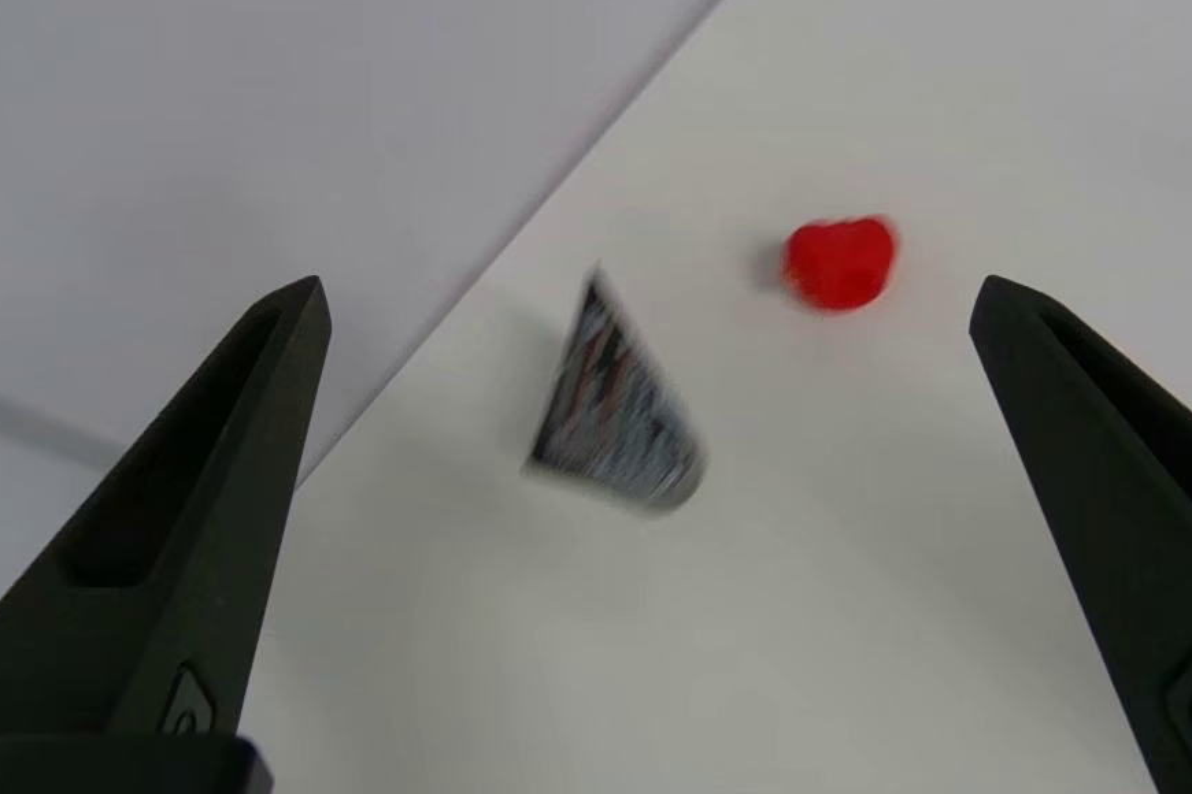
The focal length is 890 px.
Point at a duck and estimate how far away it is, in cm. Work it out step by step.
Position in the image: (841, 262)
Edge pixels: (781, 272), (895, 260)
Apparent size = √((895 - 781)² + (272 - 260)²) = 115 px
True size ≈ 5.2 cm
Distance = focal length · true size / apparent size = 890 · 5.2 / 115 = 40.2 cm
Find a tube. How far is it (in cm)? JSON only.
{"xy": [617, 407], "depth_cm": 33.0}
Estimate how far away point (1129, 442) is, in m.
0.091
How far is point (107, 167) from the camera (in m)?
0.370
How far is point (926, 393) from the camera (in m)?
0.397
